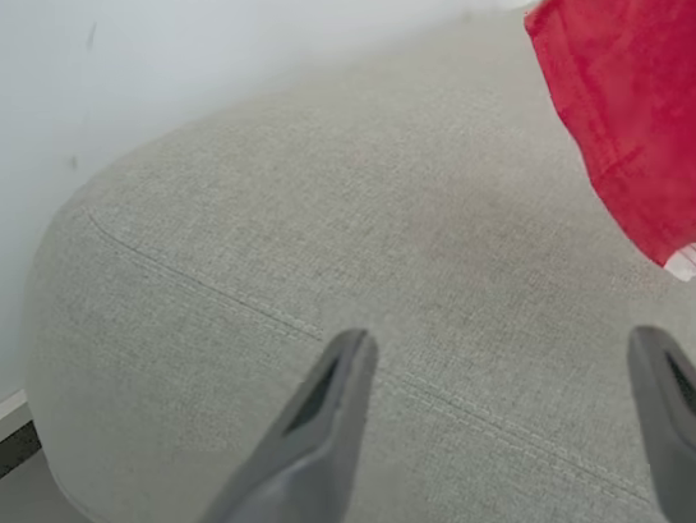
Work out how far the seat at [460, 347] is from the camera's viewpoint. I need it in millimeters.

about 302 millimeters

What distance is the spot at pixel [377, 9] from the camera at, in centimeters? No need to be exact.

about 82 centimeters

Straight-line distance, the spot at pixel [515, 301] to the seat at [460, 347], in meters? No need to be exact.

about 0.04 meters

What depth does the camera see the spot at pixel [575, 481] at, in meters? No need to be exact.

about 0.26 meters

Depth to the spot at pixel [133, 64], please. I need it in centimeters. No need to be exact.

about 56 centimeters

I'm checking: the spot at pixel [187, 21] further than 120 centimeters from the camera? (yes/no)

no

